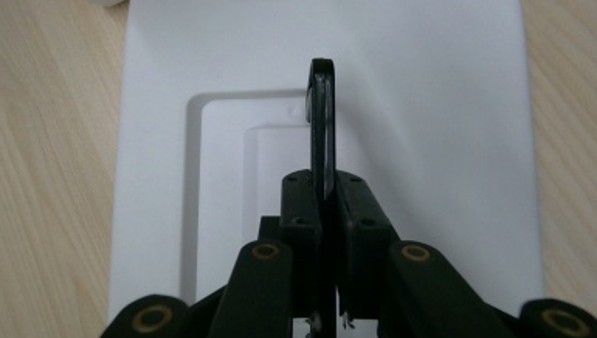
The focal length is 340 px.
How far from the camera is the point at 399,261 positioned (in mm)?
66

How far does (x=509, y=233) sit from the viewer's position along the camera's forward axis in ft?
0.399

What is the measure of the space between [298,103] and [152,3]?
0.084 meters

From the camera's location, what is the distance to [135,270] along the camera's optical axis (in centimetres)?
12.0

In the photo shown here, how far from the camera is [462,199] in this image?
116mm

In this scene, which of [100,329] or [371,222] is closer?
[371,222]

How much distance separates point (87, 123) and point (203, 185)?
3.75 inches

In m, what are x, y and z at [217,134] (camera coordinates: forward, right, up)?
(0.135, -0.033, 0.014)

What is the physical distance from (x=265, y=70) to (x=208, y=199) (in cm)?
5.7

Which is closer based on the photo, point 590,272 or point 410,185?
point 410,185

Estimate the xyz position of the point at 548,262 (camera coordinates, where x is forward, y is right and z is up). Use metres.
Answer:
(0.155, 0.113, -0.042)

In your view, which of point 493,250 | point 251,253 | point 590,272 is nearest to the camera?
point 251,253

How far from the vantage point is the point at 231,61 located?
14.6 cm

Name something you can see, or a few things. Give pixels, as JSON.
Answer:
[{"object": "black handle", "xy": [323, 117]}]

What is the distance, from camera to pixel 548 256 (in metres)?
0.155

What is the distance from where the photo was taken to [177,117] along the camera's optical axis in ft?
0.447

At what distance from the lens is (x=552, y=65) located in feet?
0.540

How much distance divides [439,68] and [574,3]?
0.100 m
